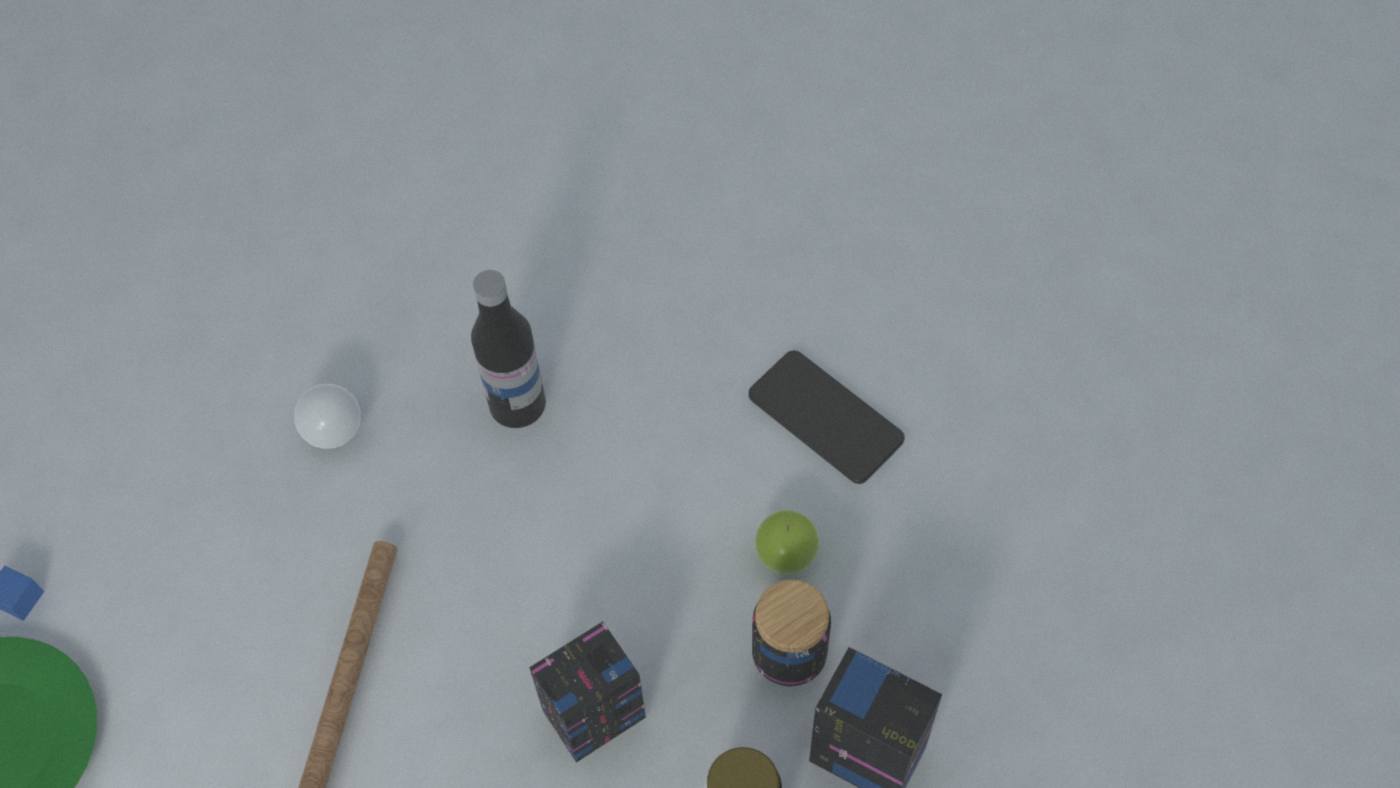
Please report the distance between the lens and the spot at (532, 418). -> It's 177 cm away.
depth of the bottle near (506, 355) -> That's 165 cm.
Depth estimate for the phone near (826, 416), please. -> It's roughly 176 cm from the lens.
